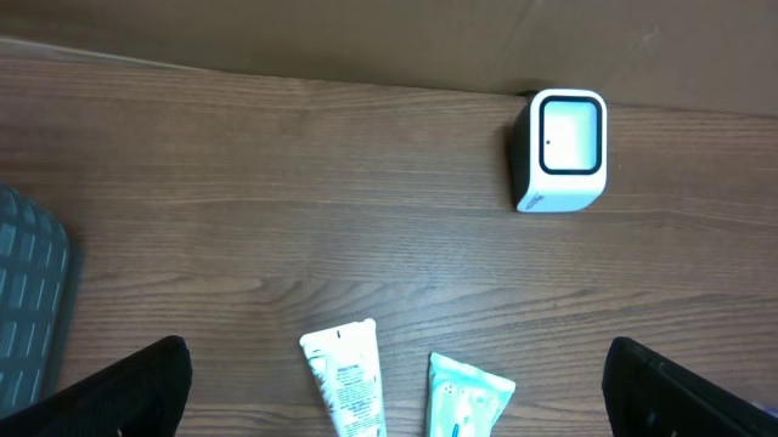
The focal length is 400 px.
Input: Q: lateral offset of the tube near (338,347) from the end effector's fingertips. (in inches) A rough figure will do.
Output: 2 in to the left to line up with the tube near (338,347).
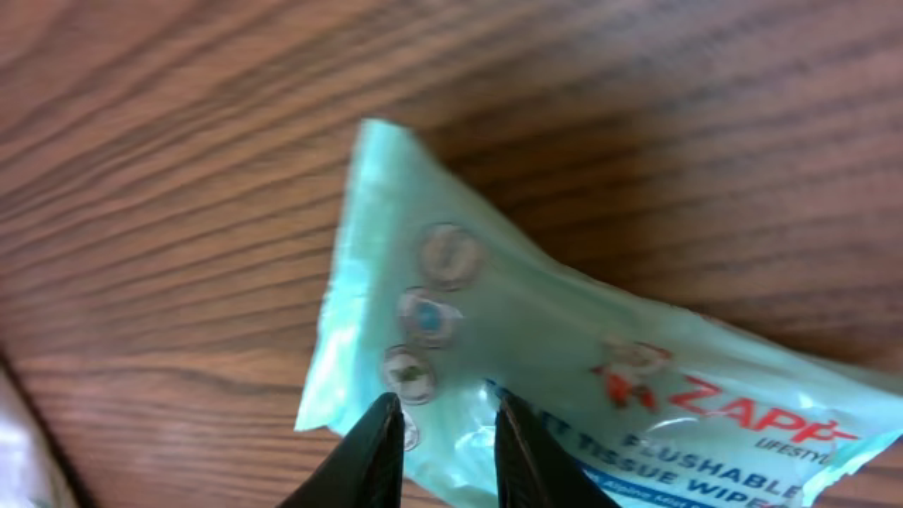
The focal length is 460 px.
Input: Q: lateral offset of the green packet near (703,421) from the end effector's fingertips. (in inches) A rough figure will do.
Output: 2 in to the right to line up with the green packet near (703,421).
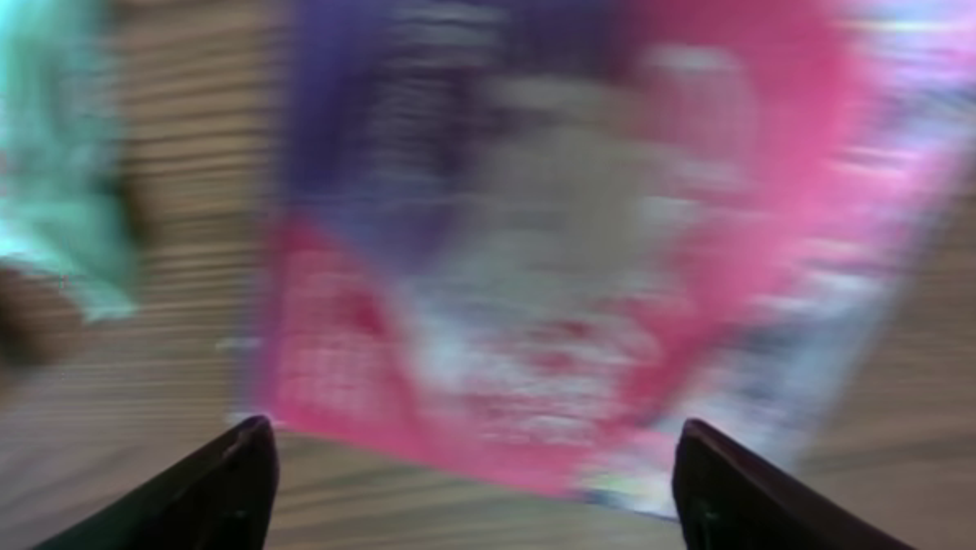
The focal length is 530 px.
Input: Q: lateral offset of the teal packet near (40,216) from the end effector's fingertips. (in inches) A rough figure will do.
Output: 4 in to the left to line up with the teal packet near (40,216).
